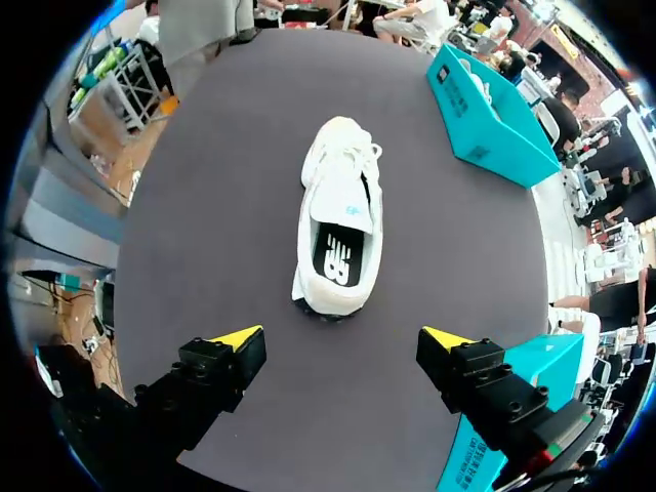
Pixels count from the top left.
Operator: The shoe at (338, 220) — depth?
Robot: Roughly 0.206 m from the viewpoint.
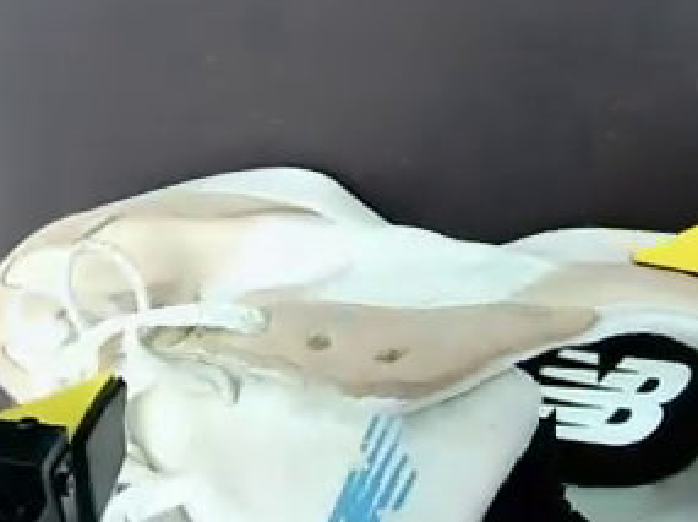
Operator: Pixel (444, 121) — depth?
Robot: Roughly 0.173 m from the viewpoint.
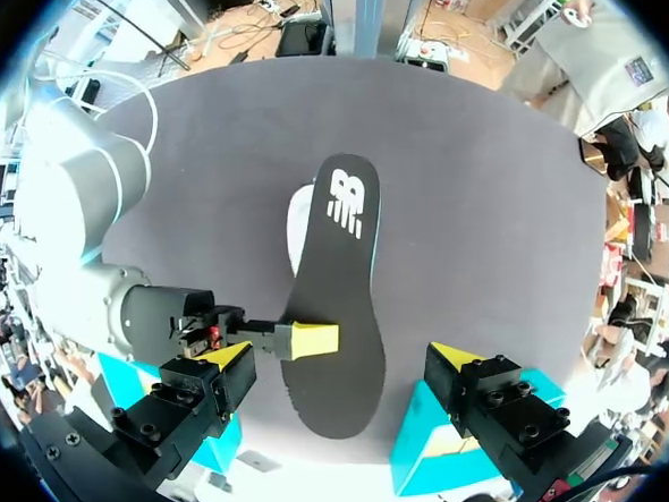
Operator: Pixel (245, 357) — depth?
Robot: Roughly 0.099 m from the viewpoint.
